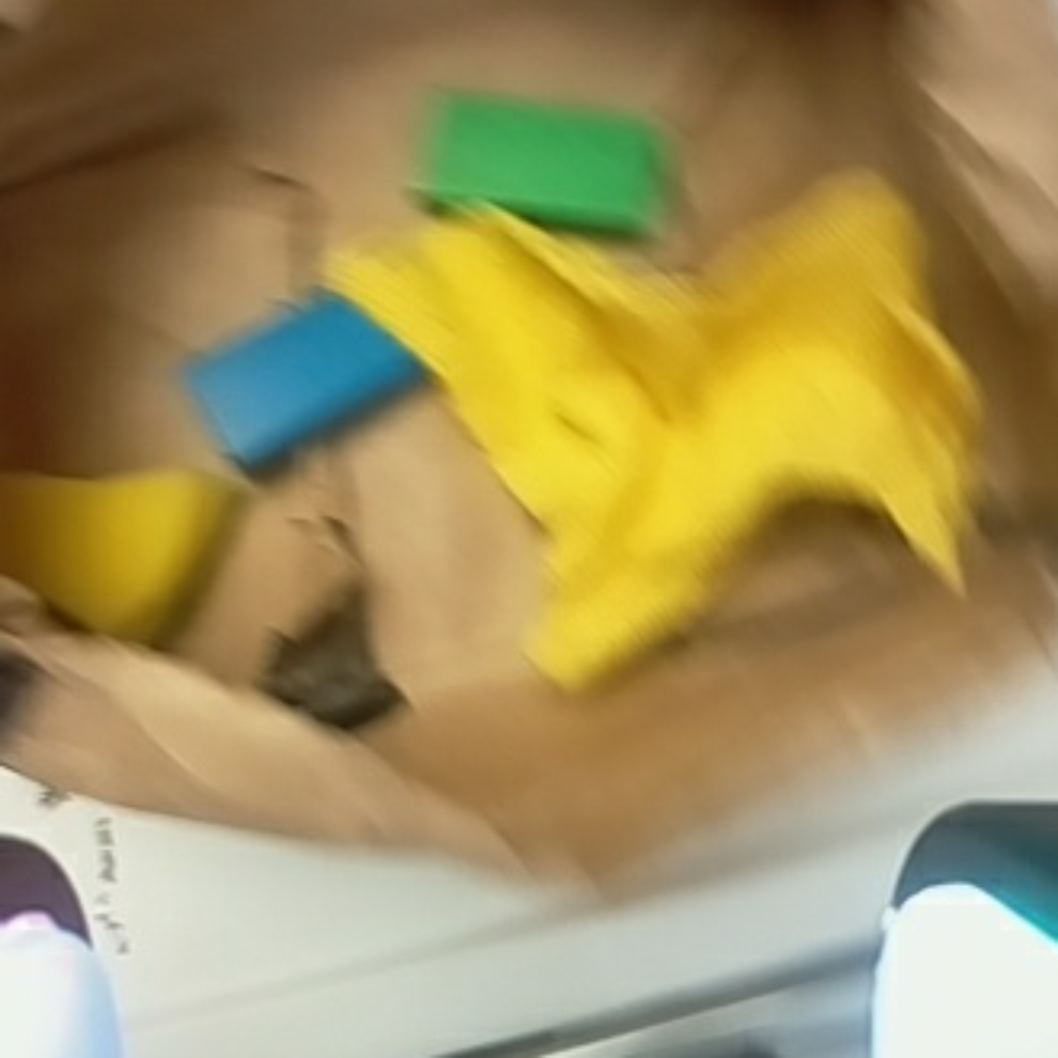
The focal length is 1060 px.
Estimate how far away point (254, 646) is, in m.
0.28
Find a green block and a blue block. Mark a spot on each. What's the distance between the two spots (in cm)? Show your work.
Green block: pixel (581, 168), depth ≈ 27.6 cm
Blue block: pixel (315, 367), depth ≈ 27.1 cm
Gap in the image plane ≈ 8.7 cm
Depth gap = 27.6 - 27.1 = 0.5 cm
Distance = √(gap in the image plane² + depth gap²) = √(8.7² + 0.5²) = 8.7 cm
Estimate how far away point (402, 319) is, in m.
0.27
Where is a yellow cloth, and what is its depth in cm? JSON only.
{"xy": [652, 408], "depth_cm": 26.5}
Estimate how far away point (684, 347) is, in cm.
25.9
